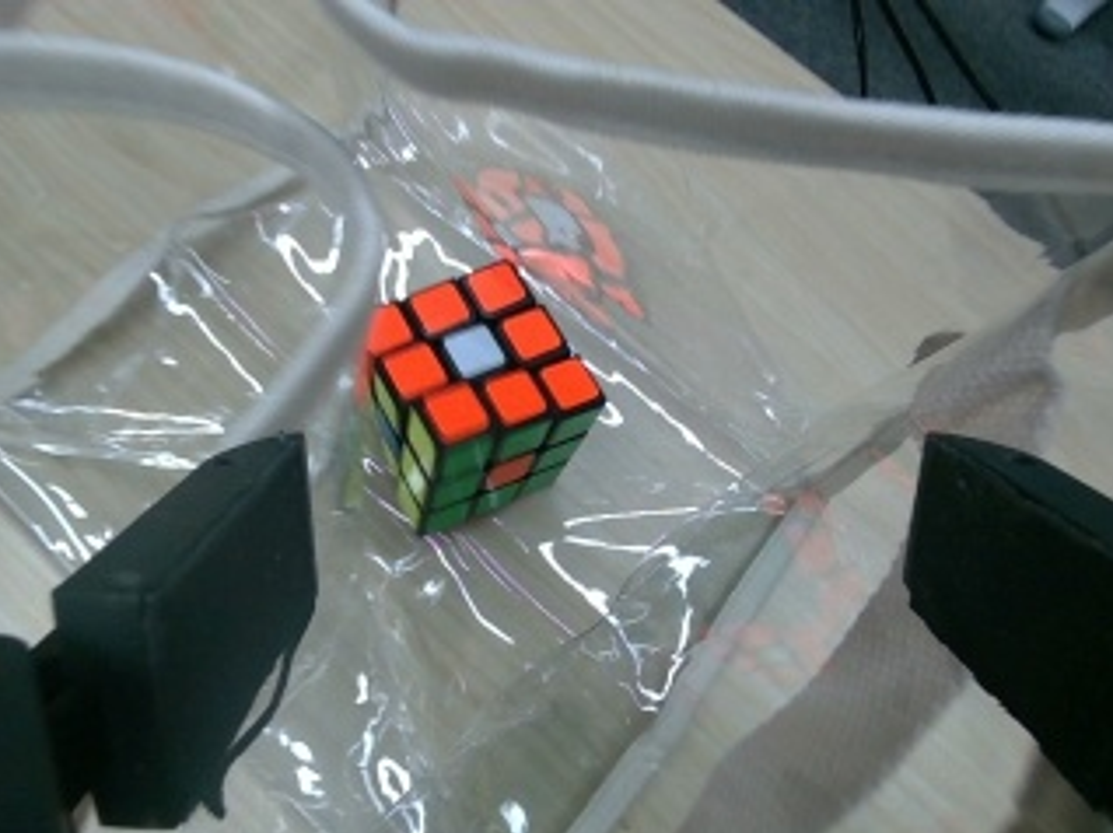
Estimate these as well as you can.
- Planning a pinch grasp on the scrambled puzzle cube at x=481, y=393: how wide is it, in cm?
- About 6.6 cm
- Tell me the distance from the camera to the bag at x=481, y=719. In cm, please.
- About 24.6 cm
